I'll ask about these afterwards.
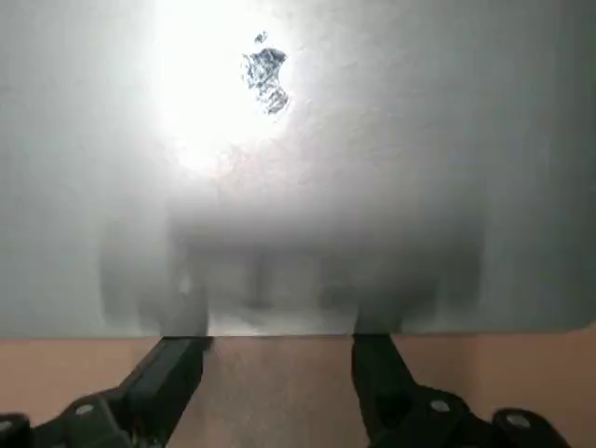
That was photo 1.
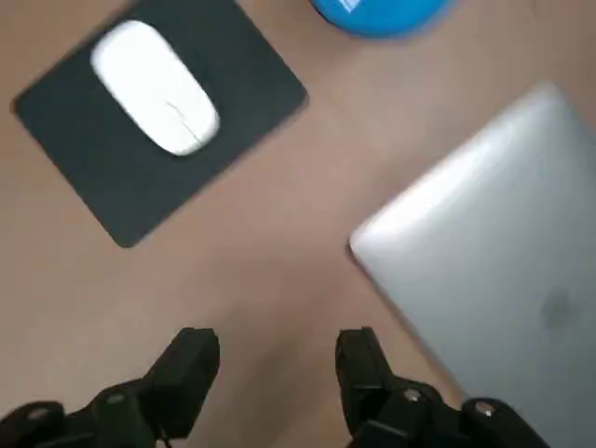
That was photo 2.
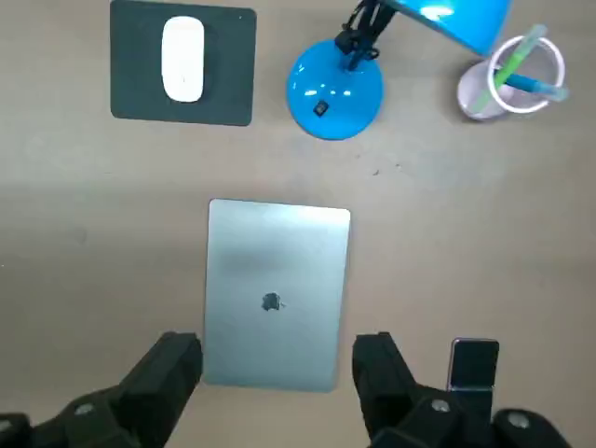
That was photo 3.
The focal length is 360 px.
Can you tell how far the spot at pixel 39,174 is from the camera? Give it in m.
0.537 metres
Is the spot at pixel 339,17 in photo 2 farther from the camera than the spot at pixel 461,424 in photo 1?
yes
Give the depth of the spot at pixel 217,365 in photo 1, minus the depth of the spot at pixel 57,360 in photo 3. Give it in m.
-0.425 metres
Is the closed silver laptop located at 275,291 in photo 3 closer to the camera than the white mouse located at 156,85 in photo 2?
no
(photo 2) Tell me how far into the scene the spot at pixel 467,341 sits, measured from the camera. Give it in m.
0.303 metres
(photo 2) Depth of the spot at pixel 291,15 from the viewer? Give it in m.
0.297 metres
